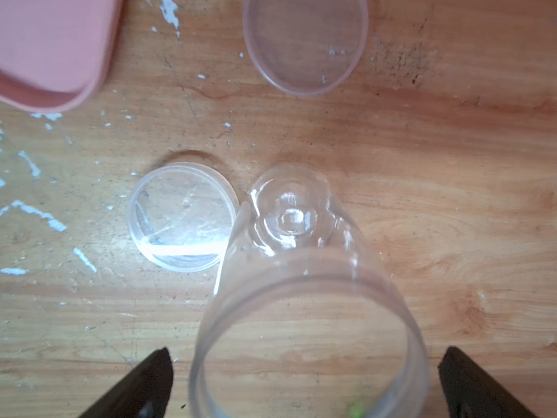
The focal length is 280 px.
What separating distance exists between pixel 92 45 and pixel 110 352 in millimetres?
192

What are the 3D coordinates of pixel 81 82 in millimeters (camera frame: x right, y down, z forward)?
(-107, -65, 164)

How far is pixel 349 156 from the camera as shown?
0.170 meters

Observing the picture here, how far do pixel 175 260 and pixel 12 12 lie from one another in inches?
5.81

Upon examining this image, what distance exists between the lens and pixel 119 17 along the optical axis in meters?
0.153

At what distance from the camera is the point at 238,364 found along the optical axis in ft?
0.725

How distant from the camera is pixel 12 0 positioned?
0.499ft

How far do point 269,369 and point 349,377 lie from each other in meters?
0.065

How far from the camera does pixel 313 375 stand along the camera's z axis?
0.732ft

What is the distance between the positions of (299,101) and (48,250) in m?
0.185

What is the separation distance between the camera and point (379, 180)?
0.174 m

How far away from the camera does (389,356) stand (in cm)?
21.6

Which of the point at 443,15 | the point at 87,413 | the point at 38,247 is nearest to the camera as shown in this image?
the point at 87,413

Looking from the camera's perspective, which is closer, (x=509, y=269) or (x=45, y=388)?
(x=509, y=269)

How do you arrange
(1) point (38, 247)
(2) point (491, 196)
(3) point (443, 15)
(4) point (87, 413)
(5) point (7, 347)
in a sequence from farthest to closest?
(5) point (7, 347)
(1) point (38, 247)
(2) point (491, 196)
(3) point (443, 15)
(4) point (87, 413)

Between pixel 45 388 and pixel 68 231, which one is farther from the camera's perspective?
pixel 45 388

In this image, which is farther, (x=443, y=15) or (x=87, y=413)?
(x=443, y=15)

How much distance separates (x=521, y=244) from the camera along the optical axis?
18.4 centimetres

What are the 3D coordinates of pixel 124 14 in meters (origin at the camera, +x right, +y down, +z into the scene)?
(-0.080, -0.095, 0.154)

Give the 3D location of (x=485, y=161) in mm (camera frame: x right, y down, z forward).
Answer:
(136, -29, 167)

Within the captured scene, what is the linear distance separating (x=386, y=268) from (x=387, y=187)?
0.056 m

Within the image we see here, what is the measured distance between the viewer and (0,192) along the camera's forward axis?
0.186m

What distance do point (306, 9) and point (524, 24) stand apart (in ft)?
0.415
